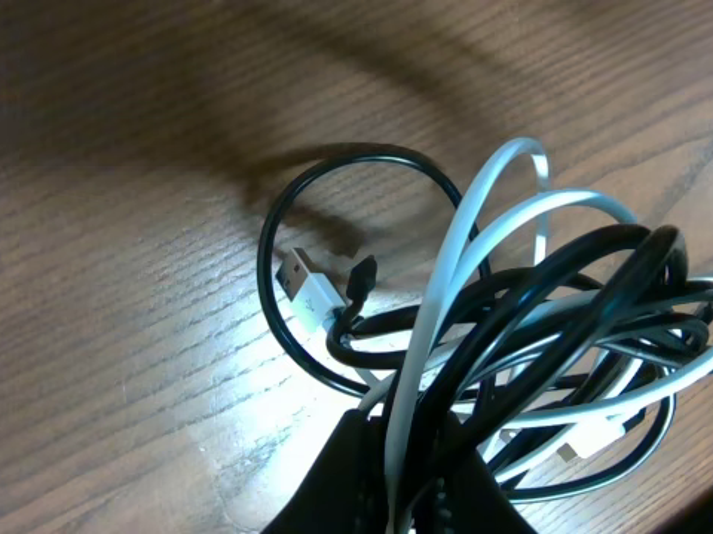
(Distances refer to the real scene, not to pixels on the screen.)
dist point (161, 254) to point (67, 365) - 4.9 centimeters
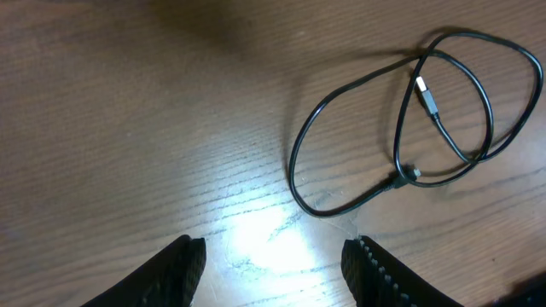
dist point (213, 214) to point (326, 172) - 9.9 centimeters
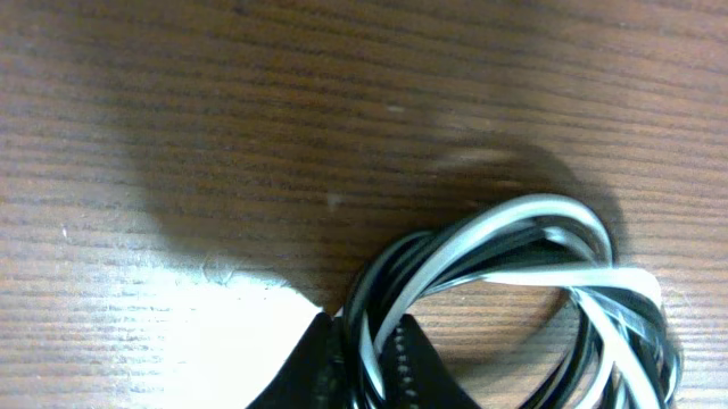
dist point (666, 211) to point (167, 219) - 14.1 centimeters
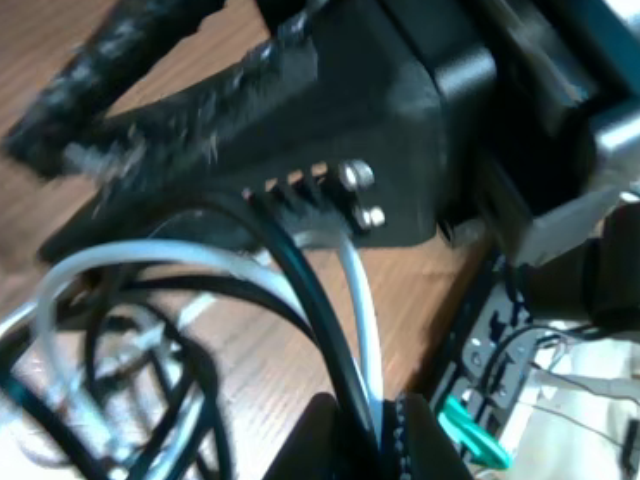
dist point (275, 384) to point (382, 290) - 10.0 centimeters
